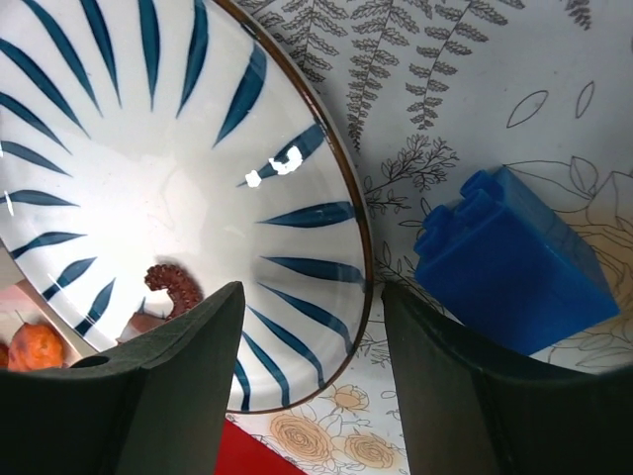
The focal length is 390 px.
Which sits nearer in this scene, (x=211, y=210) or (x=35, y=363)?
(x=211, y=210)

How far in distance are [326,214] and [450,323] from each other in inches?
2.26

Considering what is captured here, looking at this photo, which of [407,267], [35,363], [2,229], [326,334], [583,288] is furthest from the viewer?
[35,363]

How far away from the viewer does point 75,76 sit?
0.492ft

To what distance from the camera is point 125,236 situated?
0.611ft

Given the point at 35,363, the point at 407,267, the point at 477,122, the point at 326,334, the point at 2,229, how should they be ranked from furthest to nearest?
the point at 35,363 → the point at 2,229 → the point at 326,334 → the point at 407,267 → the point at 477,122

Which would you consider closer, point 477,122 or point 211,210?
point 477,122

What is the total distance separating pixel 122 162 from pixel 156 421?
0.128 meters

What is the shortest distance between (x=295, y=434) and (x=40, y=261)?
6.89 inches

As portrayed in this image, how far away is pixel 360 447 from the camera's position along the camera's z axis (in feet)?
0.677

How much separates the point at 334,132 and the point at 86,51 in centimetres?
9.9

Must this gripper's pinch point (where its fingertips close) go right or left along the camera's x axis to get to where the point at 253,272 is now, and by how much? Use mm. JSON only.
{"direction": "left", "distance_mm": 26}

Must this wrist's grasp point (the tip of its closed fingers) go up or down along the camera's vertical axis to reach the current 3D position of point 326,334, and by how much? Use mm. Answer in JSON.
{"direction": "down", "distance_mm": 20}

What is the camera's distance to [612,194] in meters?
0.107

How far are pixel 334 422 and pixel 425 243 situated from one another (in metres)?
0.138

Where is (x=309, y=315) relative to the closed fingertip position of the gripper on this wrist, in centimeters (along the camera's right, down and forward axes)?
(-0.2, 1.2, 1.4)

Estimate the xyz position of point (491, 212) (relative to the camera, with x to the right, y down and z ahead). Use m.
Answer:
(0.042, -0.007, 0.094)

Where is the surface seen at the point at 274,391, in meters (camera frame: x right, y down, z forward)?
(-0.021, 0.075, 0.195)

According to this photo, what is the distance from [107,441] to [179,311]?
141 millimetres

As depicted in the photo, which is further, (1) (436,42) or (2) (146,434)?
(1) (436,42)

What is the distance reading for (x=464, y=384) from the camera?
0.224 ft

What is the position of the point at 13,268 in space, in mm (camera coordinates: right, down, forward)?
(-173, 15, 219)

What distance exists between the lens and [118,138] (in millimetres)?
159

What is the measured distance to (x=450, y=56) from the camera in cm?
10.7

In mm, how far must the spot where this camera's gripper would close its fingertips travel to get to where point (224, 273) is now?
47

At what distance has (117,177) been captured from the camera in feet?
0.558

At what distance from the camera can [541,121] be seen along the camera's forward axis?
10.6 centimetres
